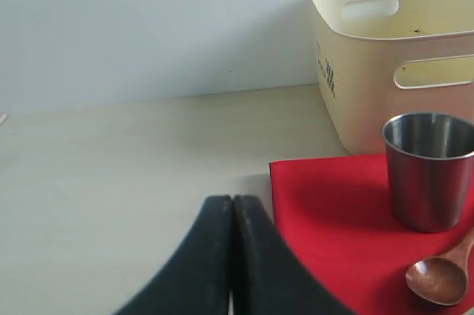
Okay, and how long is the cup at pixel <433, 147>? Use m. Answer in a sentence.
The span of the cup at pixel <433, 147> along its longest direction is 0.10 m.
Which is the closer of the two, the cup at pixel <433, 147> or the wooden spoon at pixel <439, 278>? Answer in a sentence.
The nearer to the camera, of the cup at pixel <433, 147> and the wooden spoon at pixel <439, 278>, is the wooden spoon.
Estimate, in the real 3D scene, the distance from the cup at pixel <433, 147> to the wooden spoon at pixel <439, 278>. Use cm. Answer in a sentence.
The cup at pixel <433, 147> and the wooden spoon at pixel <439, 278> sit about 11 cm from each other.
